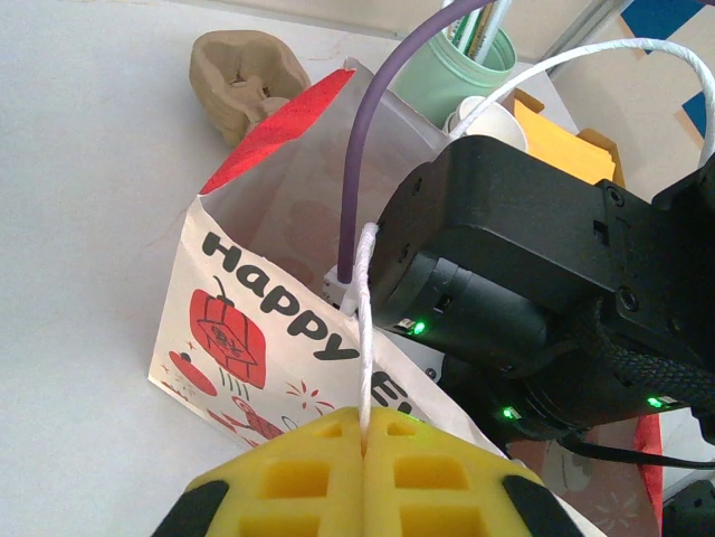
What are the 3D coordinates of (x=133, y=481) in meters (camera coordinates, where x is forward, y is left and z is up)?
(0.314, 0.162, -0.154)

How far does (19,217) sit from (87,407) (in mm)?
169

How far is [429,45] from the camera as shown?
0.47 meters

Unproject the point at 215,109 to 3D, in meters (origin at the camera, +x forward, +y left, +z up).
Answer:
(0.410, 0.134, 0.149)

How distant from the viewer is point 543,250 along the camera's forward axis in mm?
111

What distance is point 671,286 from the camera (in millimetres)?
127

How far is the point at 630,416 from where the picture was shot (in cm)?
14.9

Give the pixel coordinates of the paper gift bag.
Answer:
(240, 326)

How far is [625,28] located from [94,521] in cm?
101.3

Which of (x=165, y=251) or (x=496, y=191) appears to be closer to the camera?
(x=496, y=191)

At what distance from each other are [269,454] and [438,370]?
0.16 meters

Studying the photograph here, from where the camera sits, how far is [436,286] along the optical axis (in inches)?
4.87

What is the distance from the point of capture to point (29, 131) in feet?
1.28

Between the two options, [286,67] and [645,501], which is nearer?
[645,501]

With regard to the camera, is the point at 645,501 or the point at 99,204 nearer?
the point at 645,501

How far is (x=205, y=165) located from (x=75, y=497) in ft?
1.00

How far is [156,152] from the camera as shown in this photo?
435 millimetres

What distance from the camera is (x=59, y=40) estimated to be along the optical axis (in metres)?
0.44
